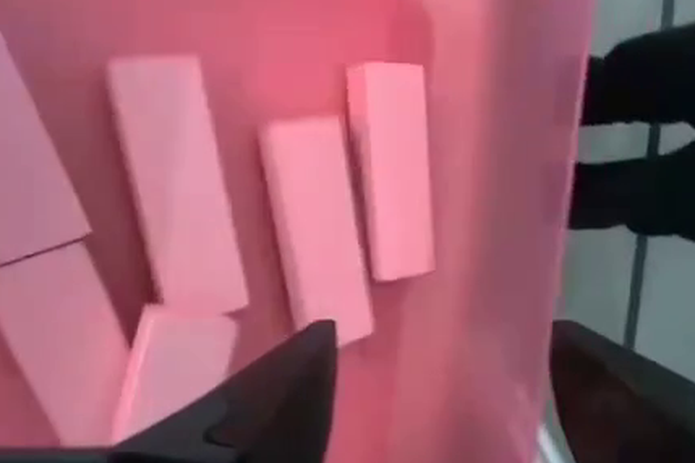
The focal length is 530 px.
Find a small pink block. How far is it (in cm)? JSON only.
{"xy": [164, 122], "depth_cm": 14.3}
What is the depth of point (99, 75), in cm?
14.3
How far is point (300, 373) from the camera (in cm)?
7.9
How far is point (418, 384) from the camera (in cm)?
20.4
